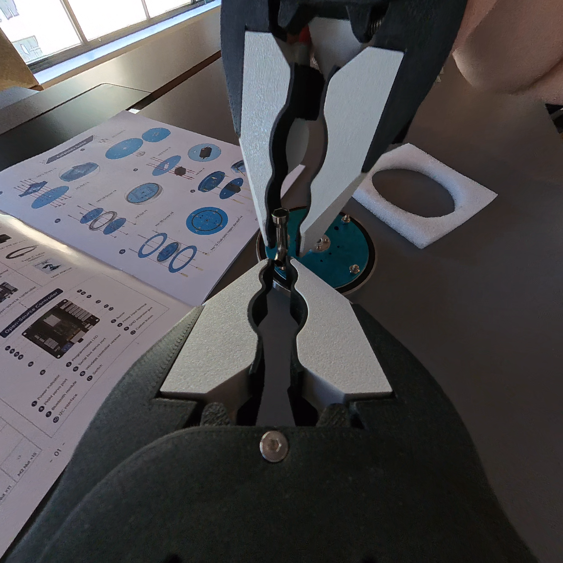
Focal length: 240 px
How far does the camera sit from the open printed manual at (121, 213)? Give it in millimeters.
231
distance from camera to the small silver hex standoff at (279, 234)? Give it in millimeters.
140
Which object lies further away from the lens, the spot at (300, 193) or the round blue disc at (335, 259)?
spot at (300, 193)
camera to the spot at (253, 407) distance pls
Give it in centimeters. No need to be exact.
15
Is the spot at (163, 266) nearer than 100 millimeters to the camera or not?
No
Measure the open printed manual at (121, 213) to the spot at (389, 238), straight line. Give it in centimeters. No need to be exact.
26
